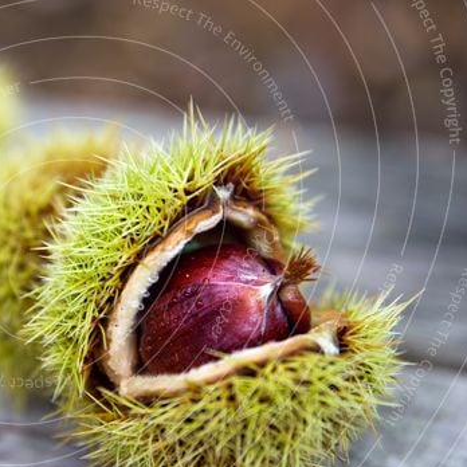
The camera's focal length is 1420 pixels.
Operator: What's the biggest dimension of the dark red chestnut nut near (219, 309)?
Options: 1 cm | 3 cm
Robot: 3 cm
